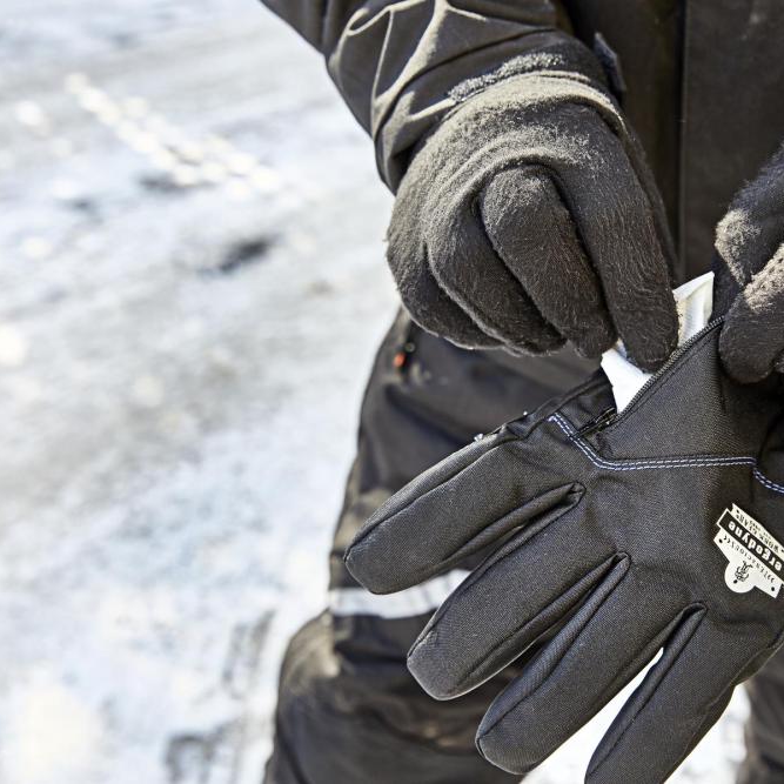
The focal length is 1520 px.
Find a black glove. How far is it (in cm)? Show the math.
Location: (535, 226)
Endpoints: (439, 127), (664, 357)
Size in pixels = √((664 - 439)² + (357 - 127)²) = 322 px
Actual size ≈ 12.2 cm
Depth = focal length × actual size / size in pixels = 1520 × 12.2 / 322 = 57.6 cm
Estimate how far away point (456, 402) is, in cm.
75.6
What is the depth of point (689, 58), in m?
0.662
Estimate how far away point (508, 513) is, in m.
0.599
